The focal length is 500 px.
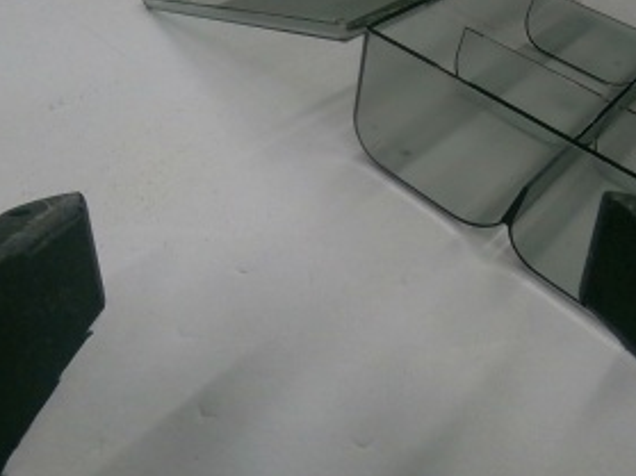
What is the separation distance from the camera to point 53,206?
0.074m

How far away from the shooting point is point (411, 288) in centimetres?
14.1

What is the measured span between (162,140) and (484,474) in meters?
0.138

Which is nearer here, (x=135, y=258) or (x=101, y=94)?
(x=135, y=258)

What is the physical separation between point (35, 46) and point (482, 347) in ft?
0.653

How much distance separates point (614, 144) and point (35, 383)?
204 millimetres

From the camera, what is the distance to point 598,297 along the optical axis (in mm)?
79

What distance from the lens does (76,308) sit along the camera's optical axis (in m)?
0.075

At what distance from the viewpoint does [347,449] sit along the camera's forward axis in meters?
0.111

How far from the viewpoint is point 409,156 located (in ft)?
0.535

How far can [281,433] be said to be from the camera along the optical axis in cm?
11.2

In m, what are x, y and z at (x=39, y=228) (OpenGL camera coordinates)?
(-0.039, 0.001, -0.069)

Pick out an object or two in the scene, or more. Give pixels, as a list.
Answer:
- box (473,140)

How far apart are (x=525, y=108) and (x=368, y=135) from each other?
0.078 m

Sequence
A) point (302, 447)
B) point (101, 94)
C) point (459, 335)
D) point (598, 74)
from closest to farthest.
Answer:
point (302, 447)
point (459, 335)
point (101, 94)
point (598, 74)

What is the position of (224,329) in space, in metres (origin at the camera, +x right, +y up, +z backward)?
(-0.024, -0.023, -0.127)

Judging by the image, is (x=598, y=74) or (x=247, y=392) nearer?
(x=247, y=392)

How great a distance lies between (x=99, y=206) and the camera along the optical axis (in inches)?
5.83
